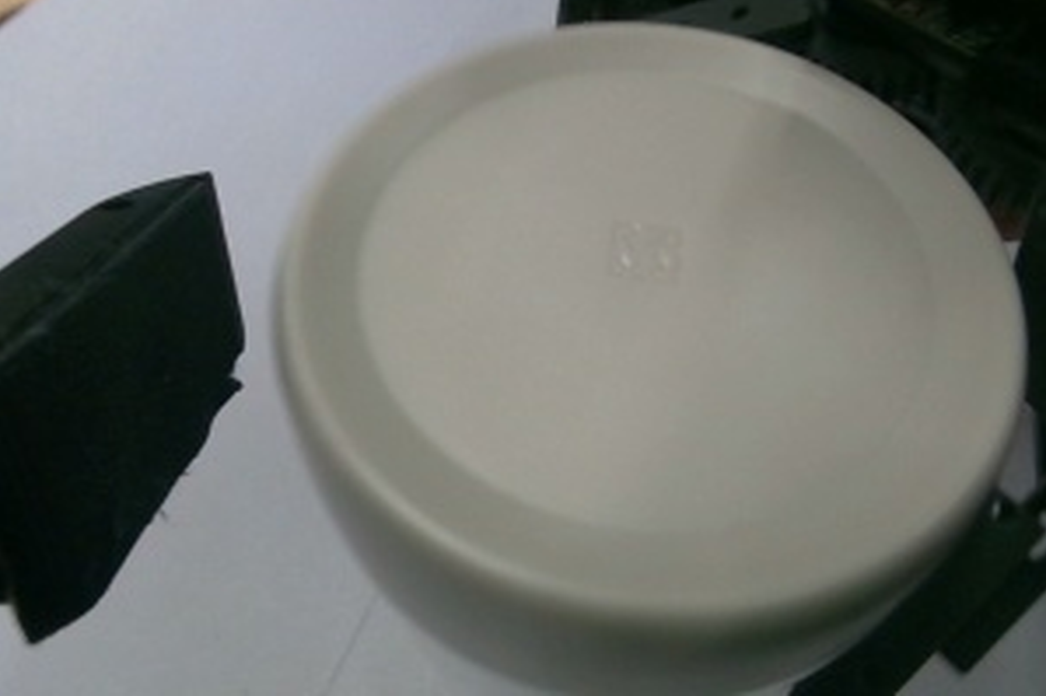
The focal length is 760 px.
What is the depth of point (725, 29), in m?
0.133
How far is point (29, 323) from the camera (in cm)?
6.1
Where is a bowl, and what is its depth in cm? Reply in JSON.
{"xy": [652, 330], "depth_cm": 7.7}
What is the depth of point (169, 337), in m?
0.074
